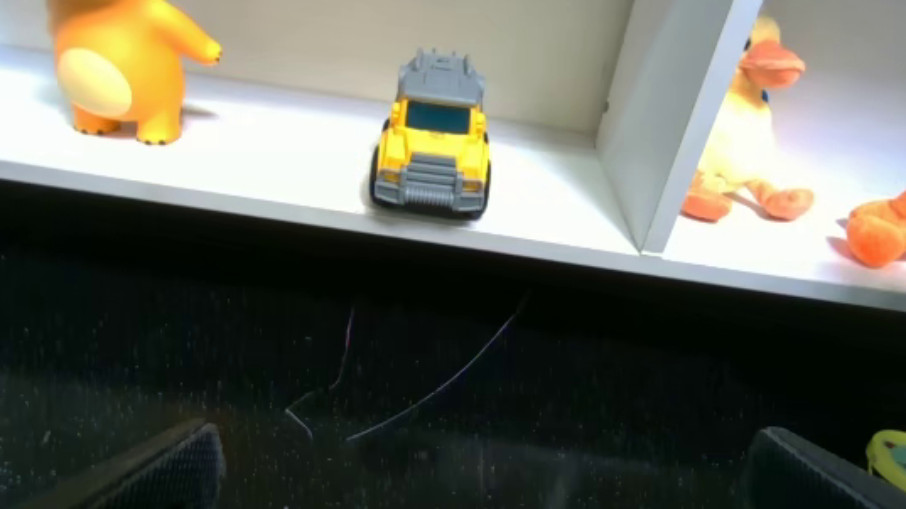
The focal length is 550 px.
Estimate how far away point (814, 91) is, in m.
0.384
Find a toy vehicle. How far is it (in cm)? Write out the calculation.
Location: (431, 174)
Edge pixels: (386, 125), (486, 140)
Span in the image = √((486 − 386)² + (140 − 125)²) = 101 px
Real span ≈ 5.1 cm
Distance = focal length × real span / span in the image = 550 × 5.1 / 101 = 27.8 cm
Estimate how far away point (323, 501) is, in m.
0.253
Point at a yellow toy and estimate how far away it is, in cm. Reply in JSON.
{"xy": [122, 32], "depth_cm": 28.8}
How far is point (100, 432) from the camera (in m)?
0.266
